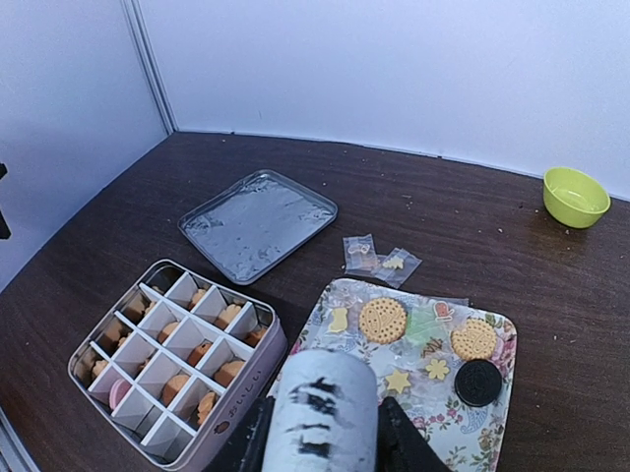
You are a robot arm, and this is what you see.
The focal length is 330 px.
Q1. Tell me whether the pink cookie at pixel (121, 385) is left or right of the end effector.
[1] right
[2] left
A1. 2

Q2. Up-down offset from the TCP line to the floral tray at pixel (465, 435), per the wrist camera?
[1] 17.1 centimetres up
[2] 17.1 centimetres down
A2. 2

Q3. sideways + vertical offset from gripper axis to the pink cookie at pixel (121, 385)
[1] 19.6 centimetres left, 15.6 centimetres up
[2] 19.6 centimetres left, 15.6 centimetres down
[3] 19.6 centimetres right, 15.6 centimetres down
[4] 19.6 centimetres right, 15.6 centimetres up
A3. 2

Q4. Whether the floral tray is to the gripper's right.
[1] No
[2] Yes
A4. 2

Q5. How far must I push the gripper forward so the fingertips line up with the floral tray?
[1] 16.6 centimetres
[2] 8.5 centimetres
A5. 2

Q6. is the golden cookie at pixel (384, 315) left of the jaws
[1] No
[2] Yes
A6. 1

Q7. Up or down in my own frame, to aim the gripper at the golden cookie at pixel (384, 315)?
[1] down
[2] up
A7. 1

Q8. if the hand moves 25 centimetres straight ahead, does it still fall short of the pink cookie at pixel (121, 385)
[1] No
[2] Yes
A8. 1

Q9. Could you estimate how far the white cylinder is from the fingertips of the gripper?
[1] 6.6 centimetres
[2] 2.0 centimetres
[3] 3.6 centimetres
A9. 3

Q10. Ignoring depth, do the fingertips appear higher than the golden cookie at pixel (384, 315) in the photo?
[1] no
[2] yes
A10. 1

